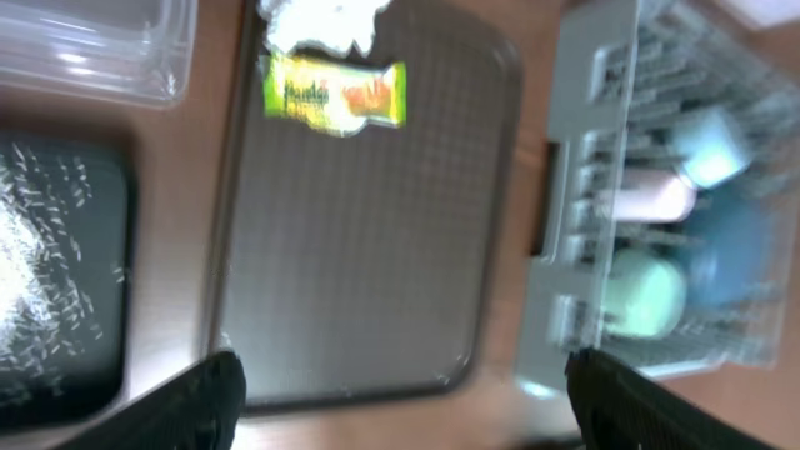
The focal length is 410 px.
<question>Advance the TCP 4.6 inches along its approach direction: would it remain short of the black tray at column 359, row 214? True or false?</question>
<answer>True.</answer>
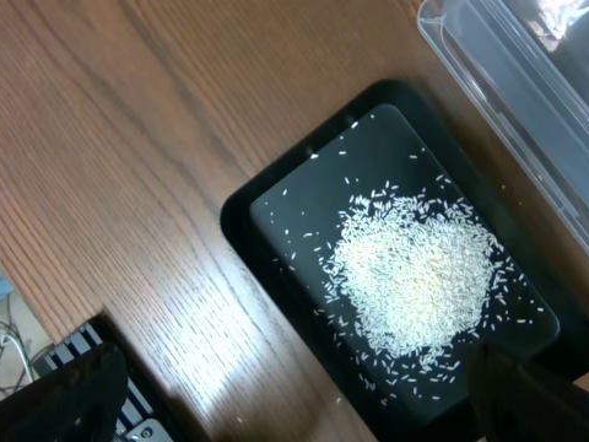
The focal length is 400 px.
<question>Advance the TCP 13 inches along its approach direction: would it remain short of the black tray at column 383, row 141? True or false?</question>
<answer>False.</answer>
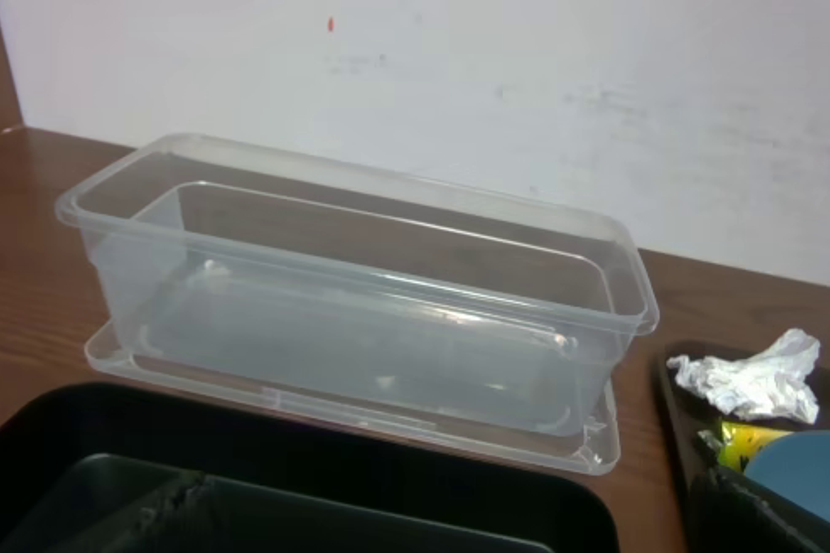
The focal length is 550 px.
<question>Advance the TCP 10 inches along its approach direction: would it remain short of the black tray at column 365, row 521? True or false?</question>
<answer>False.</answer>
